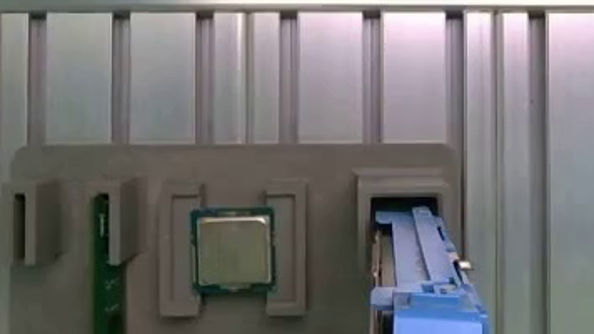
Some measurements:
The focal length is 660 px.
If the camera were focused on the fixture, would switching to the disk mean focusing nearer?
yes
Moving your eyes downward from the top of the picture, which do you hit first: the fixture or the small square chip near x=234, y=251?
the fixture
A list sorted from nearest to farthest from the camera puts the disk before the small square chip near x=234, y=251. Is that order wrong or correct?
correct
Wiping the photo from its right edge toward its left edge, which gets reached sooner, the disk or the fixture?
the disk
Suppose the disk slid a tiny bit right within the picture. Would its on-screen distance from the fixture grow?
yes
